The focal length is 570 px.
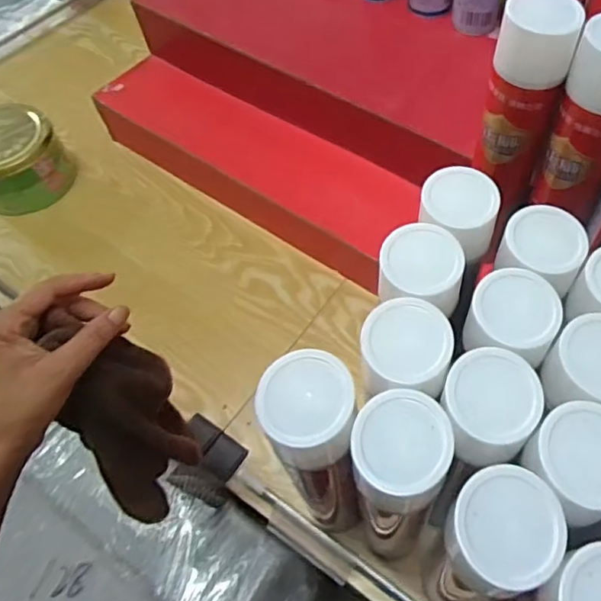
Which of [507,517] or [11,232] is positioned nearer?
[507,517]

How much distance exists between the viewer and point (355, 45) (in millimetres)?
802

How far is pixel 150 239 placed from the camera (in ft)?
3.036

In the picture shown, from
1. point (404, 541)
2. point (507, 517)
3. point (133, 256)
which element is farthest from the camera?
point (133, 256)

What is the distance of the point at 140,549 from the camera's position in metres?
0.879

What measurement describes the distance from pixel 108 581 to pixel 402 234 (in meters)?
0.675

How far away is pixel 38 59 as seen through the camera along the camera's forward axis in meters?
1.157

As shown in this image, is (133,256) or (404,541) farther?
(133,256)

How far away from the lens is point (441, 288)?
1.344ft

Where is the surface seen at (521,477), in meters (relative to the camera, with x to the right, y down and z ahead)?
(0.132, 0.102, 0.339)

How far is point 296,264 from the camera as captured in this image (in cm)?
85.1

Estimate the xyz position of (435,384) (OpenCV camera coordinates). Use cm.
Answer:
(9.3, 5.4, 38.8)

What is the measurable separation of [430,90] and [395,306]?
502 mm

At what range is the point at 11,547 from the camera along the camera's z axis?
36.33 inches

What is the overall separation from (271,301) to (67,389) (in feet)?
1.408

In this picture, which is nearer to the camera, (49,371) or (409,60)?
(49,371)

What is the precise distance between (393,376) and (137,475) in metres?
0.266

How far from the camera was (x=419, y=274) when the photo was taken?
415 mm

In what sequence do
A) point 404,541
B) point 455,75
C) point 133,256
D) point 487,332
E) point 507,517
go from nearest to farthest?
point 507,517 → point 487,332 → point 404,541 → point 455,75 → point 133,256

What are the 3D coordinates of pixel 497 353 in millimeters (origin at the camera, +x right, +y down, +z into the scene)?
(134, 35, 377)

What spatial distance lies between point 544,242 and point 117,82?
785 mm

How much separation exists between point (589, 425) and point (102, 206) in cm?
83.3

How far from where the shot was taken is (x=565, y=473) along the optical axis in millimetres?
344
